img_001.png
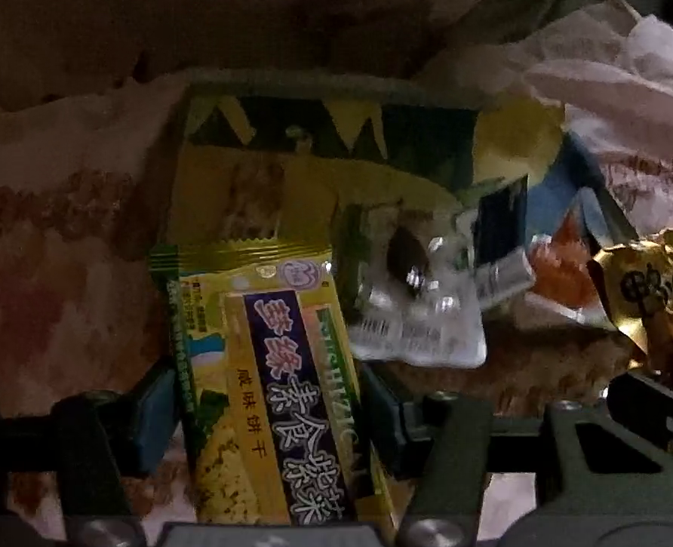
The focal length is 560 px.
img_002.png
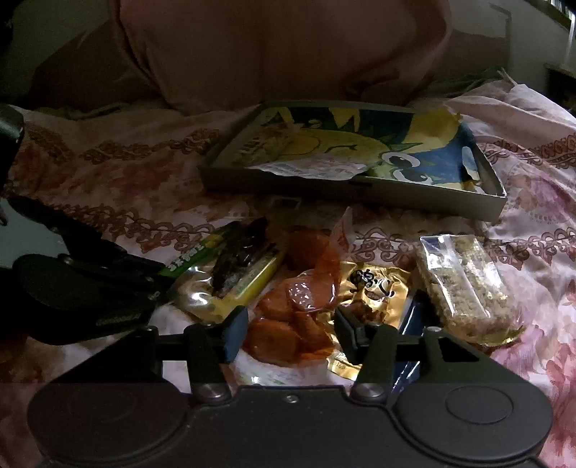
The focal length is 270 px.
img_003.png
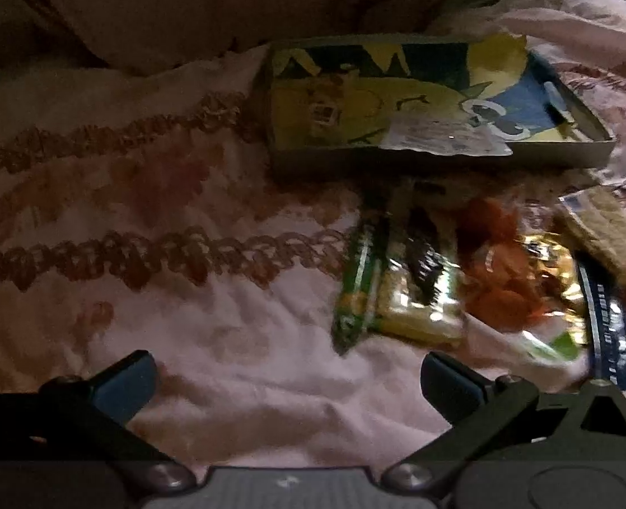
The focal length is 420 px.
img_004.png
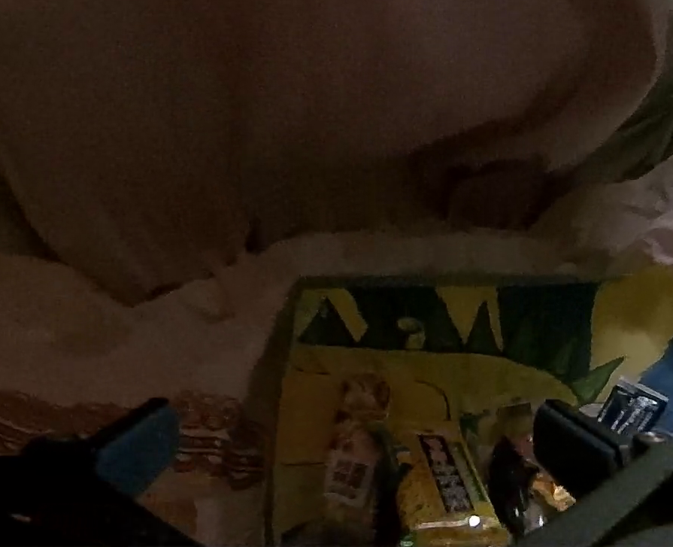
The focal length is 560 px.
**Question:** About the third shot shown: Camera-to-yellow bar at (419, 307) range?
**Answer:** About 245 mm from the camera.

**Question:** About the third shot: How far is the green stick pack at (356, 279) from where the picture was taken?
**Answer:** 265 mm or so.

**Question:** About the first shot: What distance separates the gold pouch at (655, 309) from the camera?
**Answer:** The gold pouch at (655, 309) sits about 192 mm away.

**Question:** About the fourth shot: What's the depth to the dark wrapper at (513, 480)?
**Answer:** Maybe 308 mm.

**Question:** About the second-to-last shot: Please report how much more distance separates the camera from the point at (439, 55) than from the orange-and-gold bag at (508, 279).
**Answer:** Roughly 253 mm.

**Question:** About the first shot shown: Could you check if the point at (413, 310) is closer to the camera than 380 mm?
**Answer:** Yes.

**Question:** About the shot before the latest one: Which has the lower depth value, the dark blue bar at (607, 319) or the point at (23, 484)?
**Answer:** The point at (23, 484) is closer.

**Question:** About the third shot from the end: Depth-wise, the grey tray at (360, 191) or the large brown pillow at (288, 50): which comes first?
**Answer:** Going with the grey tray.

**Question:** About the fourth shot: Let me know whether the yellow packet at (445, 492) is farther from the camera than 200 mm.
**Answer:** Yes.

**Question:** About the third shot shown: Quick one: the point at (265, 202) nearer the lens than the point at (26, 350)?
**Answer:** No.

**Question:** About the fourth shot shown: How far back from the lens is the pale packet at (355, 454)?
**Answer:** Roughly 328 mm from the viewpoint.

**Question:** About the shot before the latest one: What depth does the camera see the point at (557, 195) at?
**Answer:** 334 mm, roughly.

